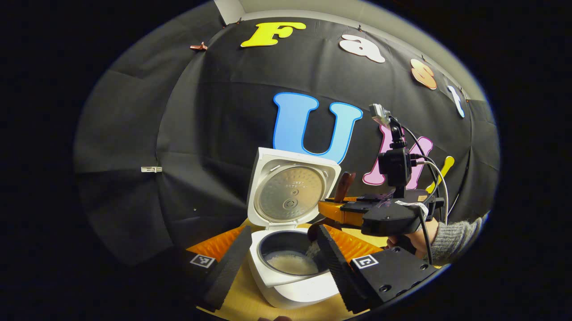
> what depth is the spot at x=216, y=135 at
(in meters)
Approx. 0.561 m
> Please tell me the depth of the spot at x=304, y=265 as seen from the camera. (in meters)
Approx. 0.339 m
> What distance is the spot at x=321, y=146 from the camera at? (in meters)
Approx. 0.526 m
